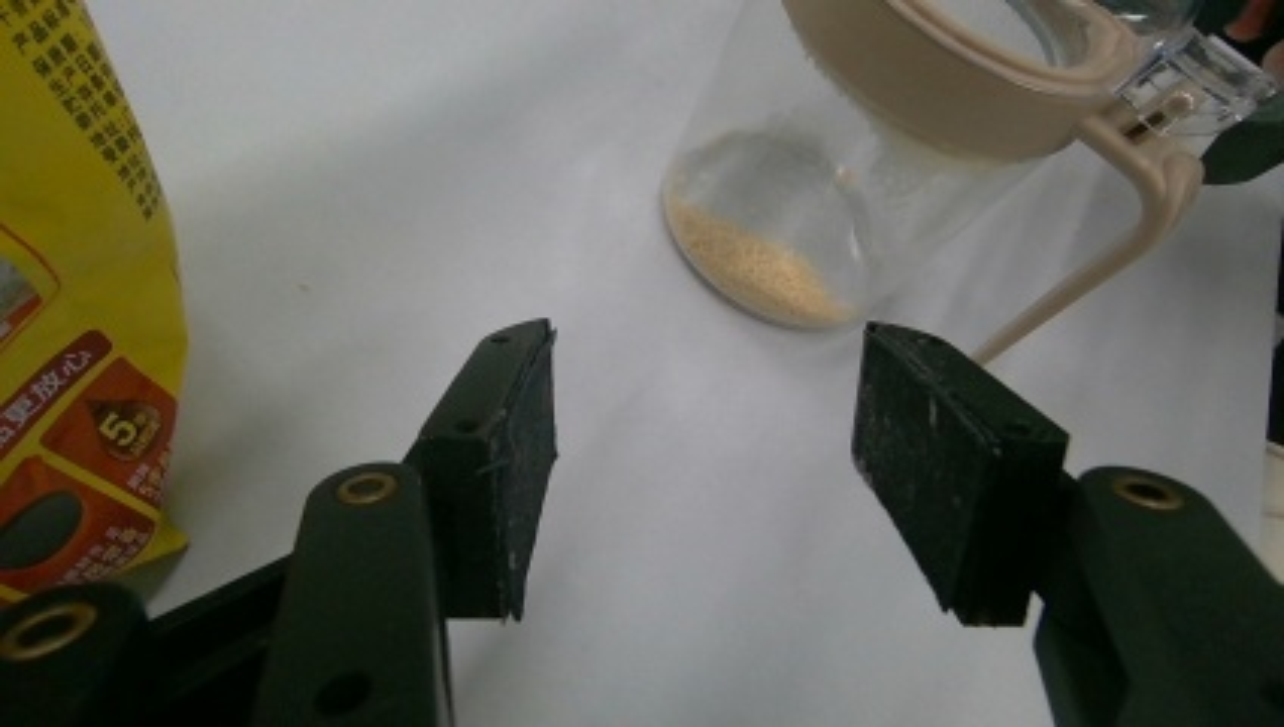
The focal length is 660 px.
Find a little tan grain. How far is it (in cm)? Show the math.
Position in the image: (758, 274)
Endpoints: (669, 228), (845, 316)
Apparent span = sqrt((845 - 669)^2 + (316 - 228)^2) = 197 px
Actual span ≈ 5.7 cm
Depth = focal length * actual span / apparent span = 660 * 5.7 / 197 = 19.1 cm
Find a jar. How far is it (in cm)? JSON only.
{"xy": [785, 228], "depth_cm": 17.2}
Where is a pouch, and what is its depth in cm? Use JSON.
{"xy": [74, 304], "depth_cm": 9.0}
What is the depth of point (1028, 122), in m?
0.13
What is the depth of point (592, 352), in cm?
17.4
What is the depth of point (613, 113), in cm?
21.3
